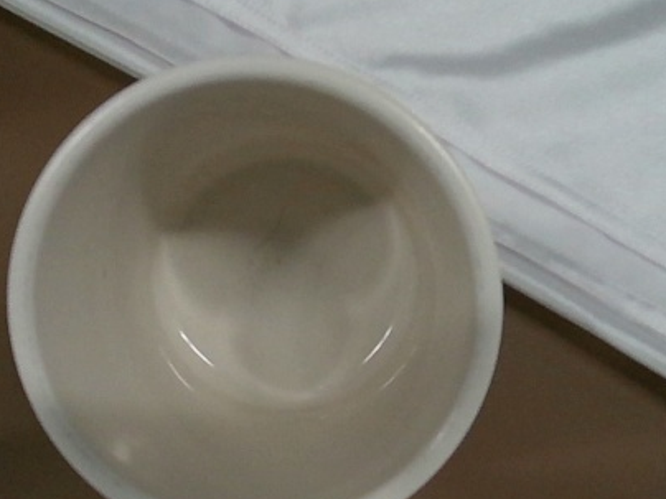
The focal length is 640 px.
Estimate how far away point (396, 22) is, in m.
0.268
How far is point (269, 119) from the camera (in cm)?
15.1
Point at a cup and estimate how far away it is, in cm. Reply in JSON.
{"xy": [257, 277], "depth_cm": 19.5}
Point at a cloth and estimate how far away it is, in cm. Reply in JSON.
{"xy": [615, 55], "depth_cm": 25.7}
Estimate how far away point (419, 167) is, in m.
0.133
